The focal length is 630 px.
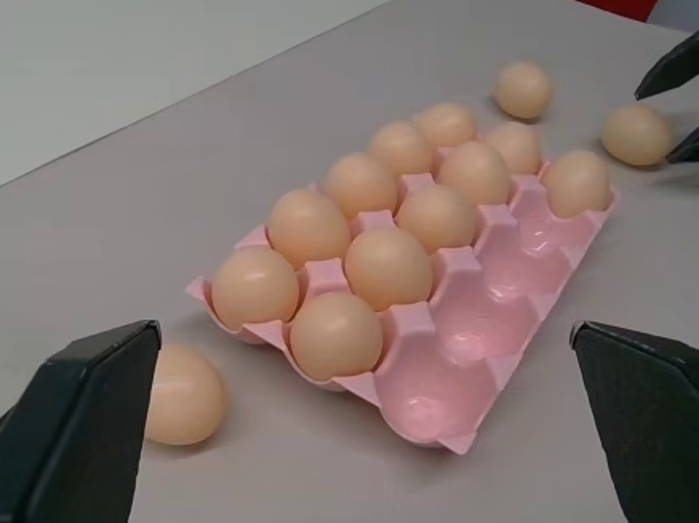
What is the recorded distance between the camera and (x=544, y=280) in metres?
0.300

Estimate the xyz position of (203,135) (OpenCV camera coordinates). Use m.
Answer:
(-0.094, -0.081, 0.406)

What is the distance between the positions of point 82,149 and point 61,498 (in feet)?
1.156

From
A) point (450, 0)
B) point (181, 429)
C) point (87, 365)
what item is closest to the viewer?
point (87, 365)

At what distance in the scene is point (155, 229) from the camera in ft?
1.080

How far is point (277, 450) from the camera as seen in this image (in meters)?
0.238

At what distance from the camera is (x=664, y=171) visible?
444 mm

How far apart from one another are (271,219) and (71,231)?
110 mm

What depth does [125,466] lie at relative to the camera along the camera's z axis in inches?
3.23

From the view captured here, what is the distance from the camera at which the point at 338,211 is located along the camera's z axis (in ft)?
0.990

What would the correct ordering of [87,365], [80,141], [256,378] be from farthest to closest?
1. [80,141]
2. [256,378]
3. [87,365]

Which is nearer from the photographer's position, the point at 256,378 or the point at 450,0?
the point at 256,378

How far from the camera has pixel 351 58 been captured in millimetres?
530

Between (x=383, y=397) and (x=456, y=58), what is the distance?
0.397 m

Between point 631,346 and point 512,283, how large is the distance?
22.4 centimetres

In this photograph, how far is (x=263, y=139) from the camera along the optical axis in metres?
0.413

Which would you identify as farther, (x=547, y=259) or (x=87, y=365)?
(x=547, y=259)

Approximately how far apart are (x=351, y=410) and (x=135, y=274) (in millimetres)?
126

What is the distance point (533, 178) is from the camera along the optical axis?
14.08 inches

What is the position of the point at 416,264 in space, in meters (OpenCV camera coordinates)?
(0.029, 0.002, 0.277)

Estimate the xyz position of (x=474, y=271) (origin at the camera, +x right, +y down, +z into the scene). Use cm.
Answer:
(5.6, 0.5, 29.2)

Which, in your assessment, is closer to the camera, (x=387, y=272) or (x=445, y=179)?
(x=387, y=272)

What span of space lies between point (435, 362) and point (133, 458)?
0.189 m
